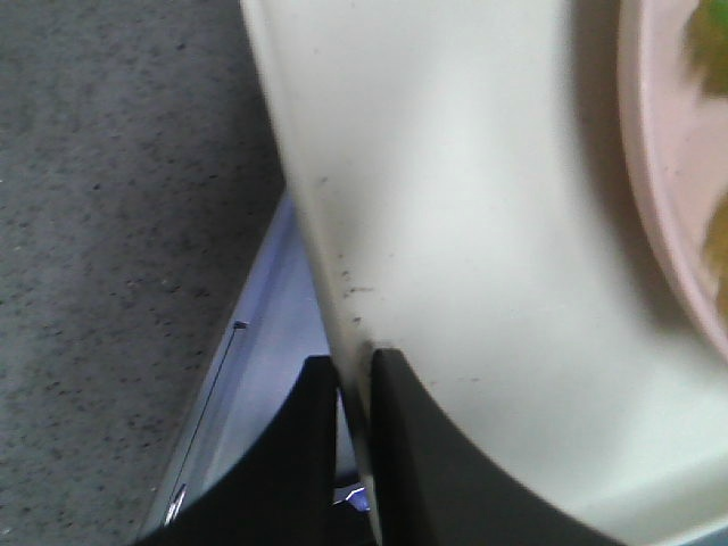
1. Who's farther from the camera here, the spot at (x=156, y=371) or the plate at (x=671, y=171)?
the spot at (x=156, y=371)
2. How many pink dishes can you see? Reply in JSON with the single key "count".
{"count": 1}
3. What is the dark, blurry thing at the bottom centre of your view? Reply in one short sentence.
It looks like the tip of my own gripper.
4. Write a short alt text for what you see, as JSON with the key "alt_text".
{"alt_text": "Close-up of a large pale dish overlapping a bluish item on a dark speckled surface, with part of a pink dish at the right."}
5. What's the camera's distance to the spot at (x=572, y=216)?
13.6 centimetres
